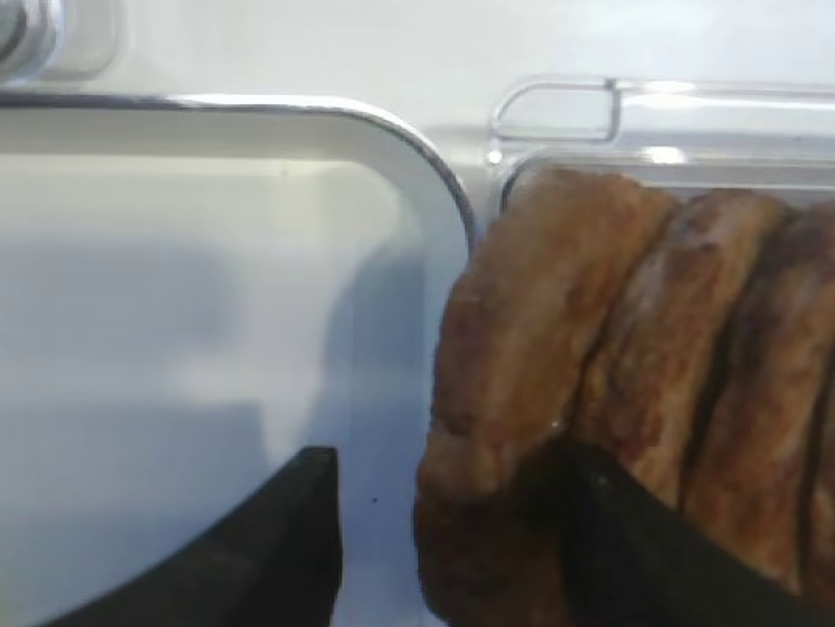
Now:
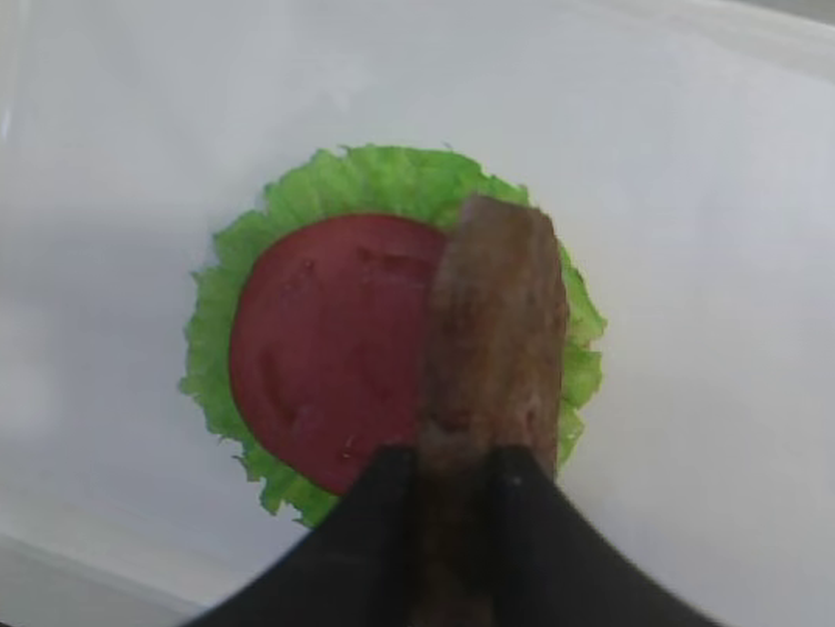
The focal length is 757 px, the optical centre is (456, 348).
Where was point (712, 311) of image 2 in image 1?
[13, 508]
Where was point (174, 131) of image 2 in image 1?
out of view
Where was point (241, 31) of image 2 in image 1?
out of view
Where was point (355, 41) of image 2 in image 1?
out of view
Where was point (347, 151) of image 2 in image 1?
out of view
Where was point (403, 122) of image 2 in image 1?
out of view
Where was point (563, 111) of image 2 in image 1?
out of view
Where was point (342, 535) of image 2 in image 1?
on the gripper
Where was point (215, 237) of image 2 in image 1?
out of view
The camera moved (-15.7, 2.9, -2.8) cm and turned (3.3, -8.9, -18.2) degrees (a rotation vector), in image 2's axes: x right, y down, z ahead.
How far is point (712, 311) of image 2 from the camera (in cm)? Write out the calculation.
In image 1: (13, 508)
Lens distortion: small
With the camera's turn undone = (13, 508) rotated by (-3.3, 8.9, 18.2) degrees = (123, 420)
Disparity in x = 123 − 712 = -589 px
Pixels from centre = 123 − 456 = -333 px
Depth = (focal length × move right − pixels from centre × move ahead) / disparity = (757 × (-15.7) − (-333) × (-2.8)) / (-589) = (-11884.9 − 932.4) / (-589) = -12817.3 / (-589) = 21.8 cm
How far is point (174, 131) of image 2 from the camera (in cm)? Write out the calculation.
In image 1: out of view, so can't triangulate
Depth ≈ 23.7 cm
